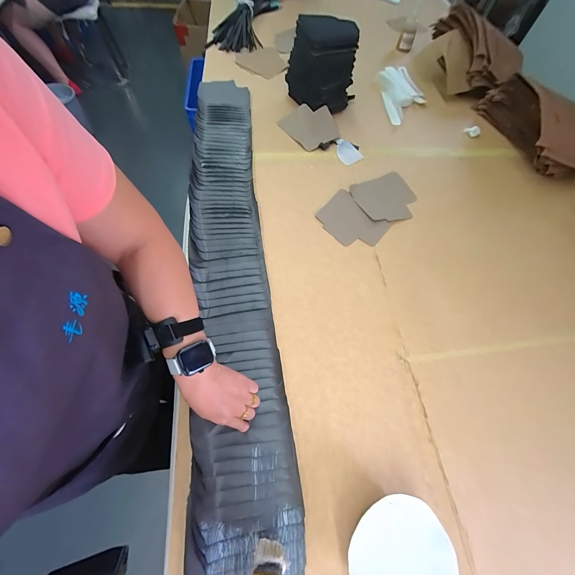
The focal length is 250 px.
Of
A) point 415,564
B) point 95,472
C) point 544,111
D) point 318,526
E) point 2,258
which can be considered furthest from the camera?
point 544,111

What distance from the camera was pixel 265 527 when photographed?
1.259 feet

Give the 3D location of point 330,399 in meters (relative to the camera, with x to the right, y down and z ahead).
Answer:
(0.080, 0.210, 0.474)

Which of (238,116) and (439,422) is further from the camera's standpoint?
(238,116)

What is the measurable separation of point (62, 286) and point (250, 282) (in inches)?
15.31

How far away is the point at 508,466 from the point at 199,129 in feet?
3.60

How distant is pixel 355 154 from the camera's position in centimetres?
75.0

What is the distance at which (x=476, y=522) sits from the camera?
0.40 m

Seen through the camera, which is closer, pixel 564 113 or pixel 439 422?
pixel 439 422

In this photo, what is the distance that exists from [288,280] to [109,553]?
473 millimetres

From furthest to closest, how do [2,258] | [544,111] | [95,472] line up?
1. [544,111]
2. [95,472]
3. [2,258]

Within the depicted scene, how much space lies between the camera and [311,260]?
23.58 inches

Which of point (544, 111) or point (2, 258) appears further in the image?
point (544, 111)

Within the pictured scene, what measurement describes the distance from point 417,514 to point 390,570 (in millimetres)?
74

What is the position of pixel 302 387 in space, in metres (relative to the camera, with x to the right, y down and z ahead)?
(0.029, 0.191, 0.480)

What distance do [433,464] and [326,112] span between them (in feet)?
3.15

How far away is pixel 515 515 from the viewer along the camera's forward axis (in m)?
0.41

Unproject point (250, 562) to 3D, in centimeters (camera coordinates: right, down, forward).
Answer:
(-5.4, 40.0, 36.7)

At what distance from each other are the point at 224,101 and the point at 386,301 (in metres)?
0.85

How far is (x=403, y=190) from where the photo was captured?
2.284ft

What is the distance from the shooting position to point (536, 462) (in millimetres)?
458

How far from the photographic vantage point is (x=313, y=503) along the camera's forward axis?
1.315ft

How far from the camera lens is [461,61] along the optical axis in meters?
0.82
